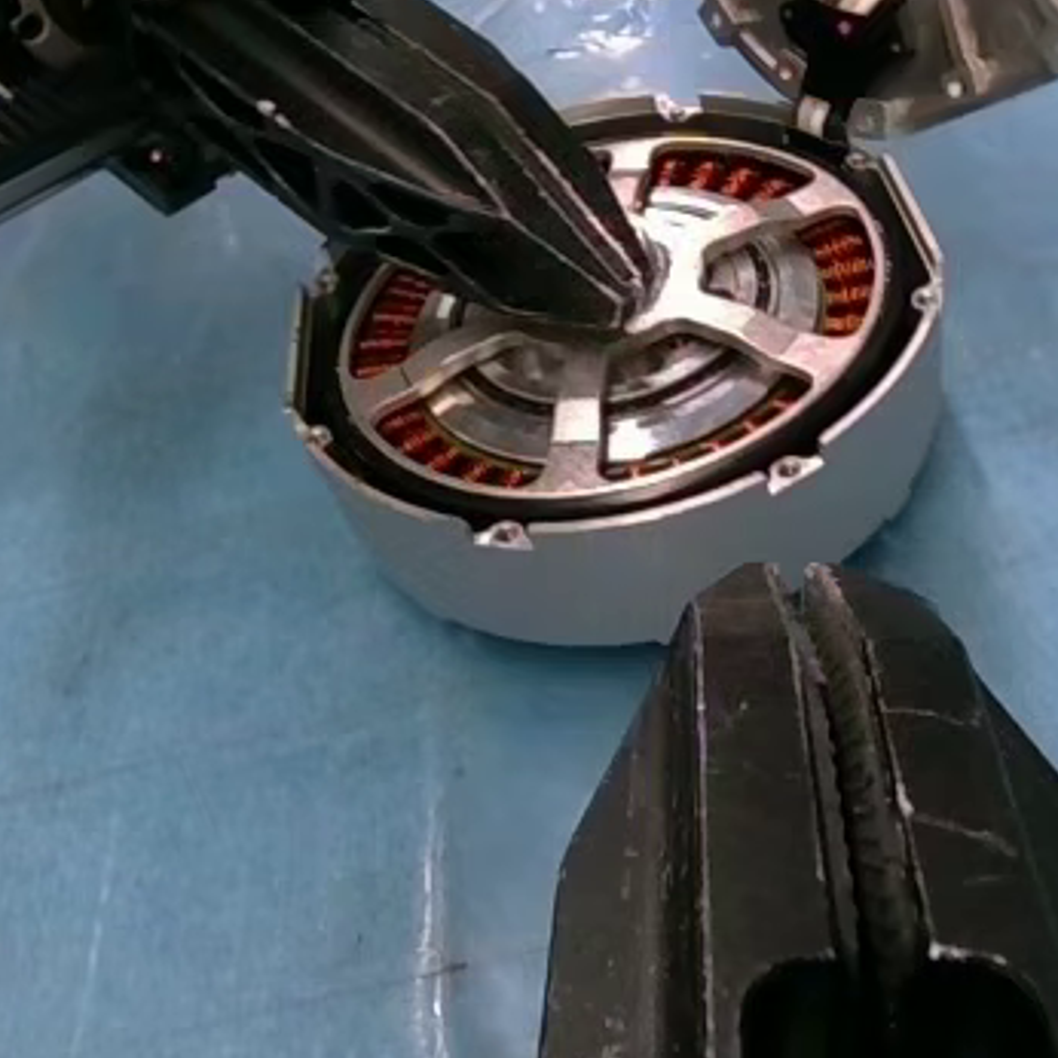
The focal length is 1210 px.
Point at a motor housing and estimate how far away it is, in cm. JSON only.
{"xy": [640, 539], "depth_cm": 14.2}
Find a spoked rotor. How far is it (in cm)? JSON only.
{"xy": [610, 365], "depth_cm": 15.6}
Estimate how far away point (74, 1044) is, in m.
0.148
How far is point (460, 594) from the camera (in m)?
0.154
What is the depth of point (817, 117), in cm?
17.6
